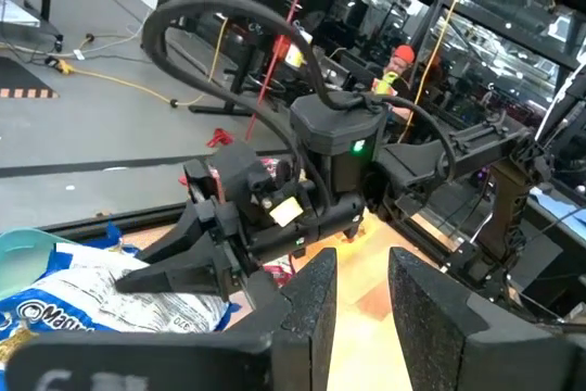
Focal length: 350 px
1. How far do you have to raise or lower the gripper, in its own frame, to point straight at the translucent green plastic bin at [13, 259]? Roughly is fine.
You'd move 0.10 meters down.
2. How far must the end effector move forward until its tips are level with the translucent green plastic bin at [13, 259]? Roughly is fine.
0.18 meters ahead.
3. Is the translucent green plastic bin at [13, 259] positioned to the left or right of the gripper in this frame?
Going by the photo, left.
